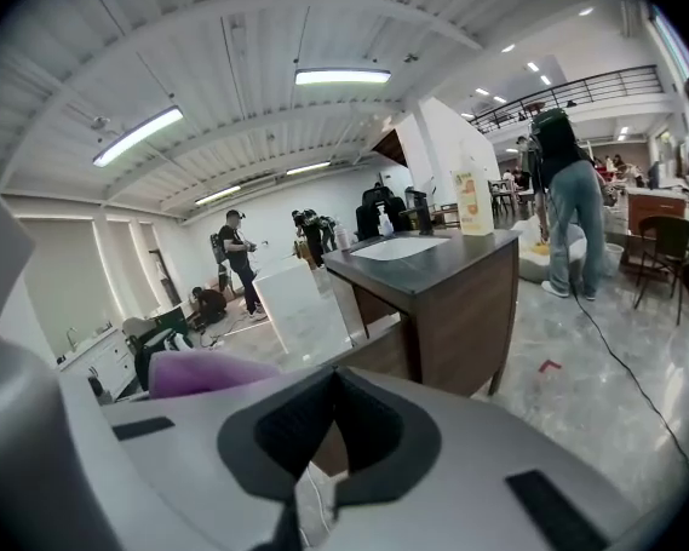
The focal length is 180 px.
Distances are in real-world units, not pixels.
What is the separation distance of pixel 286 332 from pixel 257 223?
3771mm

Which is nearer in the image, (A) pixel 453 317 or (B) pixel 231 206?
(A) pixel 453 317

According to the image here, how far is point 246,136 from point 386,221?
10.742 ft

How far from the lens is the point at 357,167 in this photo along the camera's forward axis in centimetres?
505.7

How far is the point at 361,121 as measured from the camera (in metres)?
3.258

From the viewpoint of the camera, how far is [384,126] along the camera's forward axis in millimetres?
3403

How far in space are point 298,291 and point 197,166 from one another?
10.724ft

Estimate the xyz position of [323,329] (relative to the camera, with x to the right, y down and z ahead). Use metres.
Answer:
(-0.200, 0.539, 1.756)

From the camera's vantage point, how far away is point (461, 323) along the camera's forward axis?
0.412 meters

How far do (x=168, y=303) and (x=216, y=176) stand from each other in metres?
3.104

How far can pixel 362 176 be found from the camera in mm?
5111

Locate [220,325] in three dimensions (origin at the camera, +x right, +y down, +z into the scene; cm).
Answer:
(-204.0, 82.6, 261.4)

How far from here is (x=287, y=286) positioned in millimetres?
2255

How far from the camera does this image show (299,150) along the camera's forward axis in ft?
12.893

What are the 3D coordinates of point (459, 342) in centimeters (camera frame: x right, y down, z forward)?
(30.5, 17.4, 42.7)

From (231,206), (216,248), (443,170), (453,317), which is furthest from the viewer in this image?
(231,206)

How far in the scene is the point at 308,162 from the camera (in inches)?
170.88

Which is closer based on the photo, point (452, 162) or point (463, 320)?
point (463, 320)

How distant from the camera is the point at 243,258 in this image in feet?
8.330

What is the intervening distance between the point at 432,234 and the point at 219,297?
3.438 meters

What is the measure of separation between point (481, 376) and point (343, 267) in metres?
0.677

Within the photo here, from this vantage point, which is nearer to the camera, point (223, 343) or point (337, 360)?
point (337, 360)

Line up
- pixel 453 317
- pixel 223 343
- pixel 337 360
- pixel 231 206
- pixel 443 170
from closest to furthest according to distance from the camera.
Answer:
pixel 337 360 → pixel 453 317 → pixel 223 343 → pixel 443 170 → pixel 231 206
